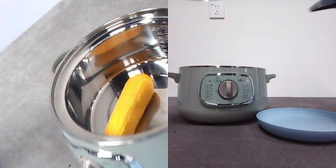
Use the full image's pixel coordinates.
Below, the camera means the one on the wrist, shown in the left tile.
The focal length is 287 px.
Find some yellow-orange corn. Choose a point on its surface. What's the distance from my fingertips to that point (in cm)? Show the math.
Where the fingertips would meet: at (102, 160), depth ≈ 13.4 cm
Yellow-orange corn: at (131, 105), depth ≈ 41.1 cm
Ahead = object depth − fingertip depth = 41.1 − 13.4 = 27.7 cm
Right of the fingertips ≈ 4.1 cm
Down from the fingertips ≈ -2.4 cm
Total distance = √(ahead² + right² + down²) = √(27.7² + 4.1² + (-2.4)²) = 28.1 cm
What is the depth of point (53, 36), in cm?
78.0
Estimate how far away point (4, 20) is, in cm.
140.8
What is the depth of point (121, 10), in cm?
73.0
